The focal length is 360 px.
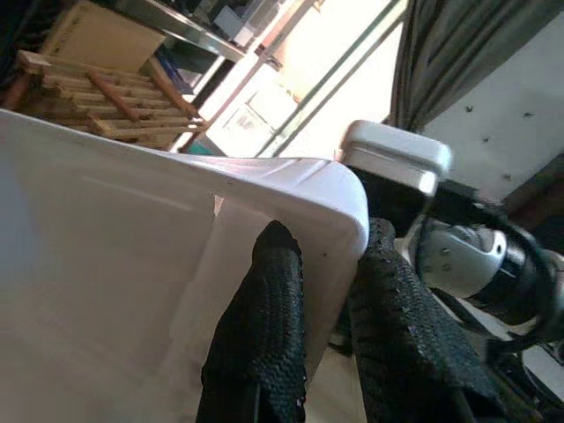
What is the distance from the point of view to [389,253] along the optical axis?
3.01 inches

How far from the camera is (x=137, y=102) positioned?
0.934m

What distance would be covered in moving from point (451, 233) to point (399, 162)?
12.3cm

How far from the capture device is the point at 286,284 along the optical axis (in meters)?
0.068

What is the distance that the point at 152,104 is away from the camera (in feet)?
3.262

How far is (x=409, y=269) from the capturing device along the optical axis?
71mm

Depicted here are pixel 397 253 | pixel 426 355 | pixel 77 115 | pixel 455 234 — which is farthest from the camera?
pixel 77 115

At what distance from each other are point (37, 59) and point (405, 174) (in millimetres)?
874

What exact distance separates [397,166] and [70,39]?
3.107 feet

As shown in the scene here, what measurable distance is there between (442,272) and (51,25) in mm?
915

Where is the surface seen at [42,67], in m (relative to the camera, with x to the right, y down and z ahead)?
(-0.503, -0.307, 0.739)

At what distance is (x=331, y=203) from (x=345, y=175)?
39 millimetres

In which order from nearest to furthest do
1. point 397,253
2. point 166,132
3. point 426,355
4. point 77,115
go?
point 426,355 < point 397,253 < point 77,115 < point 166,132

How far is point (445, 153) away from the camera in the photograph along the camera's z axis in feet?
0.476

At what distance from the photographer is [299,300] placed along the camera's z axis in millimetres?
67

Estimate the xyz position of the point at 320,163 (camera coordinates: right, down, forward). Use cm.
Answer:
(1.3, -1.8, 13.0)

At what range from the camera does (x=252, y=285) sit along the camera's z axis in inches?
2.69

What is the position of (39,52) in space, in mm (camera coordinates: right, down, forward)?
(-533, -353, 773)

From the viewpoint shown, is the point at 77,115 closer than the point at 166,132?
Yes

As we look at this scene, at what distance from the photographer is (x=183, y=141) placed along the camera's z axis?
46.77 inches

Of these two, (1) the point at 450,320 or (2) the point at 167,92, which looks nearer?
(1) the point at 450,320

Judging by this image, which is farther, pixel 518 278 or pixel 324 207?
pixel 518 278

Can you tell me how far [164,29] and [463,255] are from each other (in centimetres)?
109.2
